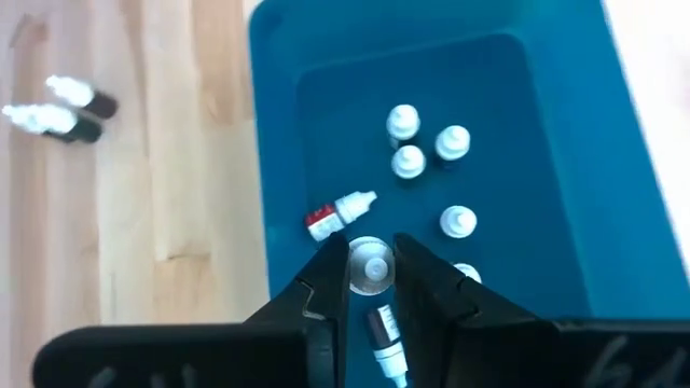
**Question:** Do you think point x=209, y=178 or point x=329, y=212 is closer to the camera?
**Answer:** Point x=329, y=212, it seems.

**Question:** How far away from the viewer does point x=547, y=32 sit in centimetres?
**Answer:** Its depth is about 22.2cm.

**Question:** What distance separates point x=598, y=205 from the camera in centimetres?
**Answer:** It's about 20.4cm away.

